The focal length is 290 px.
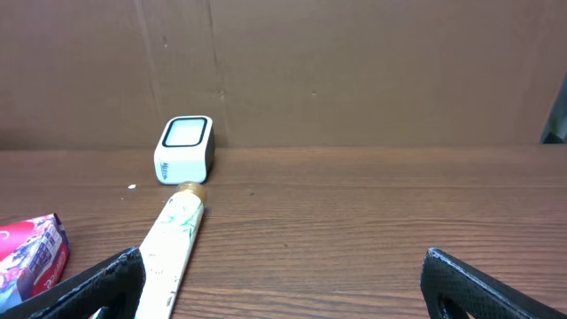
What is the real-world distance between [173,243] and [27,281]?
13.1 centimetres

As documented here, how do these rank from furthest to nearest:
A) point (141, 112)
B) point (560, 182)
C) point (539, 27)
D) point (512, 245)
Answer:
point (141, 112) > point (539, 27) > point (560, 182) > point (512, 245)

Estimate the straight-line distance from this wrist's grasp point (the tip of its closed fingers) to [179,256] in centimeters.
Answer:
26.1

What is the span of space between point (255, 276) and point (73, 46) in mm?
608

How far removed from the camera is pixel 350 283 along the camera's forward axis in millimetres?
307

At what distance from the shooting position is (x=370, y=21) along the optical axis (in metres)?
0.525

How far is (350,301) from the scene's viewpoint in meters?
0.287

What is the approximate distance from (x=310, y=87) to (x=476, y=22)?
1.034ft

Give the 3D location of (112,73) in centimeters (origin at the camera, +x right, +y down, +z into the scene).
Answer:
(-36.0, -18.0, 61.1)

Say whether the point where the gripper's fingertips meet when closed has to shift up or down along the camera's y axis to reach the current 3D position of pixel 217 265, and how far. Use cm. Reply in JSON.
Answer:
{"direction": "down", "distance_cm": 9.2}

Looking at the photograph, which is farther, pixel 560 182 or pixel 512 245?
pixel 560 182

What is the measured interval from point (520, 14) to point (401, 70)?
0.209 meters

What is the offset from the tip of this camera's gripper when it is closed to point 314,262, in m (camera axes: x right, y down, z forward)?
(0.040, 0.088, 0.242)

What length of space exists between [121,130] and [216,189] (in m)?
0.337

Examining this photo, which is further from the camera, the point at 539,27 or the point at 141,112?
the point at 141,112

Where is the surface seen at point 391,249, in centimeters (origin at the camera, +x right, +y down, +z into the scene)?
(13.4, 11.1, 34.8)

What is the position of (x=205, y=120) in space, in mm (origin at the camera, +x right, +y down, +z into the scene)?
(-146, -73, 554)

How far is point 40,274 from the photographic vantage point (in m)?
0.288

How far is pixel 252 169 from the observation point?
21.86 inches

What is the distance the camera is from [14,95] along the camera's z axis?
2.148 ft

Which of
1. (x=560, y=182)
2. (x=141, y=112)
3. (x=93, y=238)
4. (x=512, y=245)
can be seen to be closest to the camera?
(x=512, y=245)

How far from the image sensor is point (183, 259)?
0.321 metres

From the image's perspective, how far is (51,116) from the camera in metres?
0.671

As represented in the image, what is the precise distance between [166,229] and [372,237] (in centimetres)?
25.8

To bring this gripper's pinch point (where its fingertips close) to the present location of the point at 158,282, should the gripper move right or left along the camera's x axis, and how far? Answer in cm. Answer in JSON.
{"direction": "left", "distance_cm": 12.5}

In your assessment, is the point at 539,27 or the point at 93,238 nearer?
the point at 93,238

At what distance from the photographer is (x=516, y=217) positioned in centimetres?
39.0
